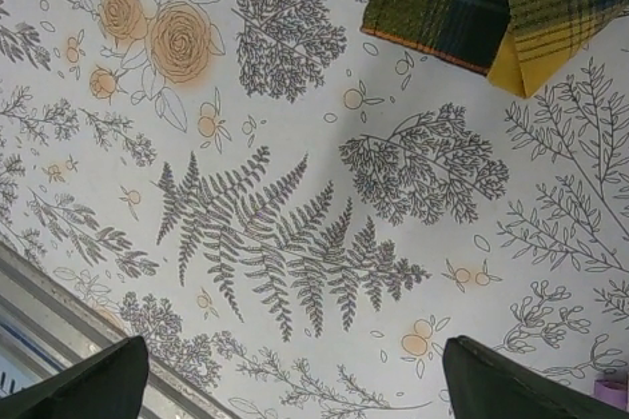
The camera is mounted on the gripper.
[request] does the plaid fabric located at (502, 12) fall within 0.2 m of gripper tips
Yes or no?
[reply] Yes
